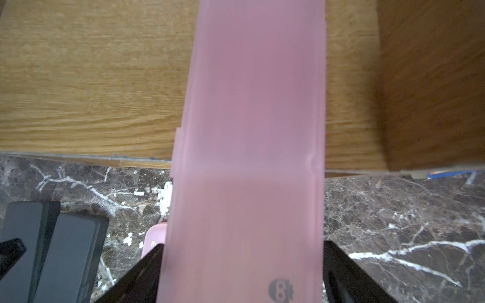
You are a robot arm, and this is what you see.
Q: Am I, at my fingertips, closer than 96 millimetres to the pink case at (246,157)?
A: yes
